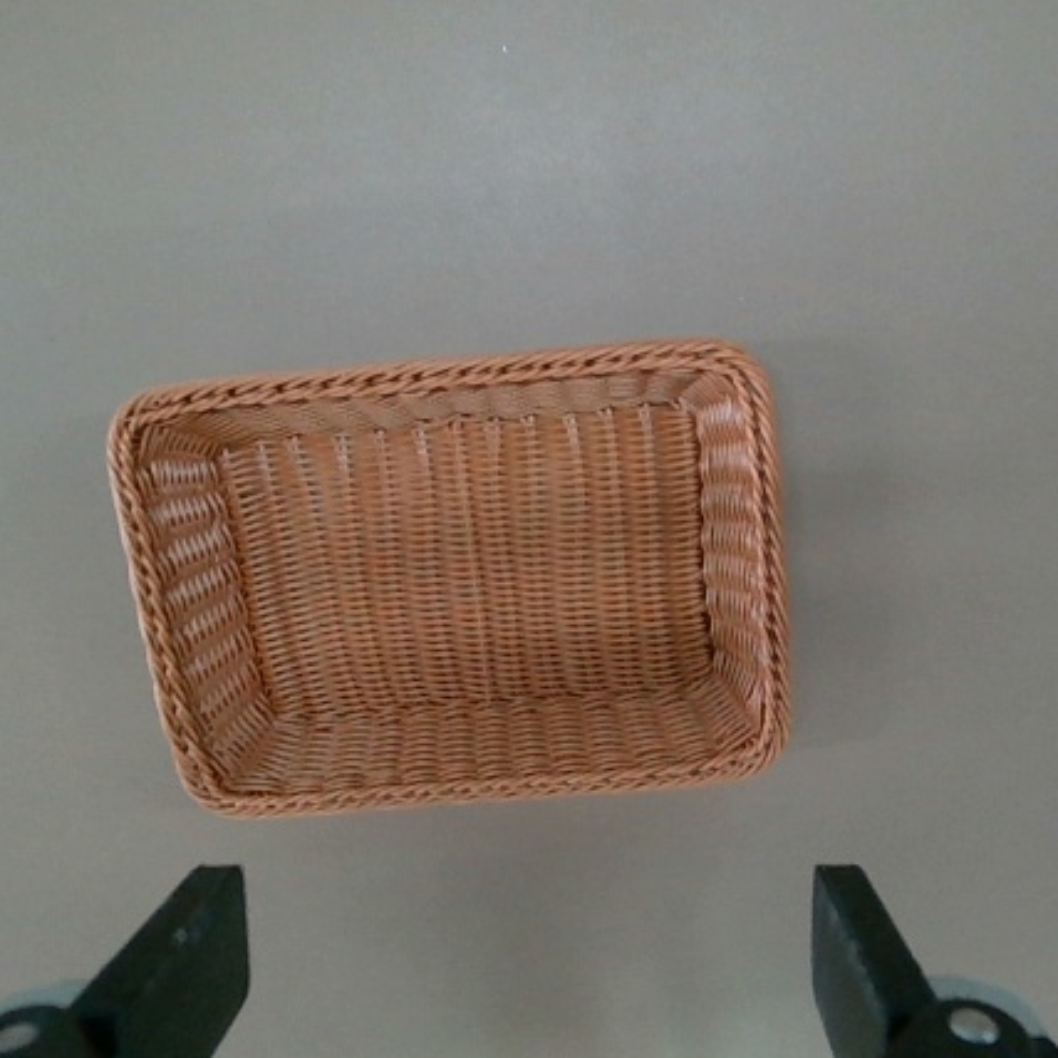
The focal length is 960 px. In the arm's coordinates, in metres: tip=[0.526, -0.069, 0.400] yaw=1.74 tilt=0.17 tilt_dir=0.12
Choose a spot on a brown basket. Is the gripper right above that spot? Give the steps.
Brown basket: pixel (432, 581)
Spot straight below the gripper: (580, 456)
Offset right in the picture ~ -0.089 m
Offset up in the picture ~ -0.073 m
Picture right, in the arm's axes = (cos(yaw), sin(yaw)) = (cos(1.74), sin(1.74)) = (-0.168, 0.986)
Picture up, in the arm's axes = (-sin(yaw), cos(yaw)) = (-0.986, -0.168)
Move = offset right * picture right + offset up * picture up = -0.089 * (-0.168, 0.986) + (-0.073) * (-0.986, -0.168) = (0.087, -0.075) m
Target = tip + move = (0.526, -0.069) + (0.087, -0.075) = (0.613, -0.144) m
Length of the move = sqrt(0.087**2 + (-0.075)**2) = 0.115 m
Lined up (within 0.02 m)? 0.115 >= 0.02, so no
